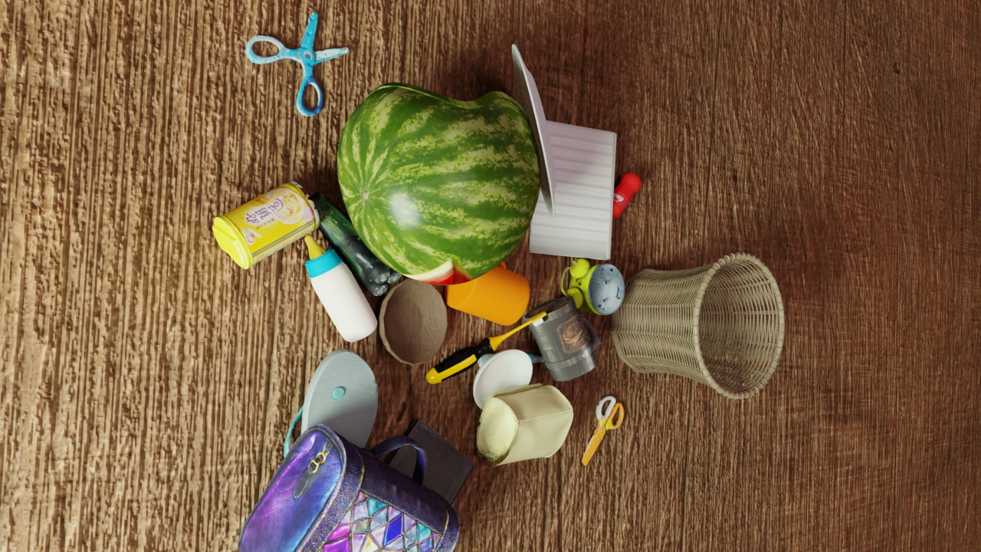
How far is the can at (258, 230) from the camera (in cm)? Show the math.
Edge pixels: (221, 248), (309, 199)
Actual size parallel to the image plane ≈ 11.9 cm
Size in pixels = √((309 − 221)² + (248 − 199)²) = 101 px
Focal length ≈ 700 px
Distance from the camera = focal length × actual size / size in pixels = 700 × 11.9 / 101 = 82.5 cm
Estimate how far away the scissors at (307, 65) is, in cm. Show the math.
Edge pixels: (251, 37), (320, 111)
Actual size parallel to the image plane ≈ 12.7 cm
Size in pixels = √((320 − 251)² + (111 − 37)²) = 101 px
Distance from the camera = focal length × actual size / size in pixels = 700 × 12.7 / 101 = 88.0 cm
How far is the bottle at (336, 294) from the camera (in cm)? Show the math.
Edge pixels: (307, 235), (364, 338)
Actual size parallel to the image plane ≈ 14.9 cm
Size in pixels = √((364 − 307)² + (338 − 235)²) = 118 px
Distance from the camera = focal length × actual size / size in pixels = 700 × 14.9 / 118 = 88.4 cm
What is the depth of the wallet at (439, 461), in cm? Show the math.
Edge pixels: (406, 432), (471, 473)
Actual size parallel to the image plane ≈ 10.6 cm
Size in pixels = √((471 − 406)² + (473 − 432)²) = 77 px
Distance from the camera = focal length × actual size / size in pixels = 700 × 10.6 / 77 = 96.4 cm
